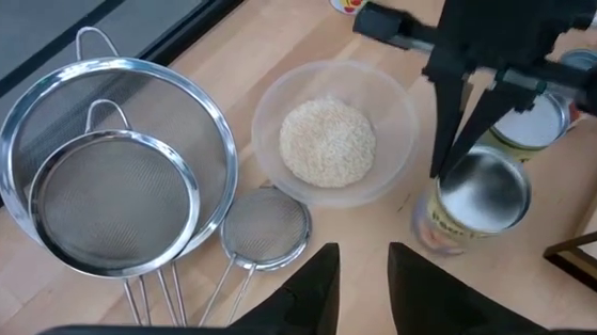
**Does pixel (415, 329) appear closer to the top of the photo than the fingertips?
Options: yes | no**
no

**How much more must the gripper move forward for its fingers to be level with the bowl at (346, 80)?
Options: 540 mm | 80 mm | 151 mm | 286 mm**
286 mm

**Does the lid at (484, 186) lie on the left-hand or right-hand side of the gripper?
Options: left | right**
right

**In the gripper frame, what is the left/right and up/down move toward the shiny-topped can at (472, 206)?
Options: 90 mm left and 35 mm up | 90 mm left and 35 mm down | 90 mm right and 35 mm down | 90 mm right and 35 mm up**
90 mm right and 35 mm down

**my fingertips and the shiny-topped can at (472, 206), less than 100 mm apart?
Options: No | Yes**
No

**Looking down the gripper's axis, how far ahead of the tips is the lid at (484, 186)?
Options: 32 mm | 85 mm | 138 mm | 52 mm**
138 mm

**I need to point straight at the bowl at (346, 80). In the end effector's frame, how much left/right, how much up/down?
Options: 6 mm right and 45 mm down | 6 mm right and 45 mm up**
6 mm right and 45 mm up

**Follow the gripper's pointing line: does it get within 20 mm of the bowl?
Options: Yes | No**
No

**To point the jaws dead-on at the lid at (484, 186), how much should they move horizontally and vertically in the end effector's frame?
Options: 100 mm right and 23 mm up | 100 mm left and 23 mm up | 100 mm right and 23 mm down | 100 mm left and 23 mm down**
100 mm right and 23 mm down

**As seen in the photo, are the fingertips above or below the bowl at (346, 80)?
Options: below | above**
below

